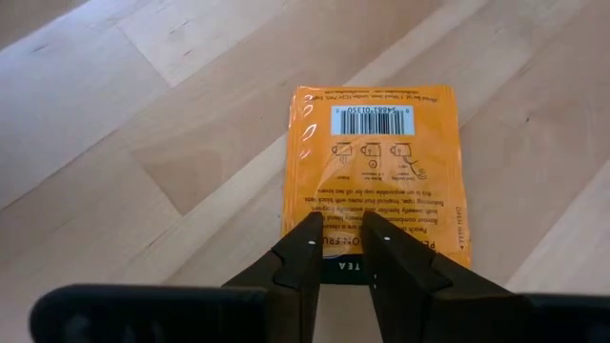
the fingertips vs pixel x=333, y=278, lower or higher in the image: higher
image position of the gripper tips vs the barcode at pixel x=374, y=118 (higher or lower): lower
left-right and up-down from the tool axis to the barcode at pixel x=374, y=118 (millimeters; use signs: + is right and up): [12, 38]
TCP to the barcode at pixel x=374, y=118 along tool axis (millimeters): 8
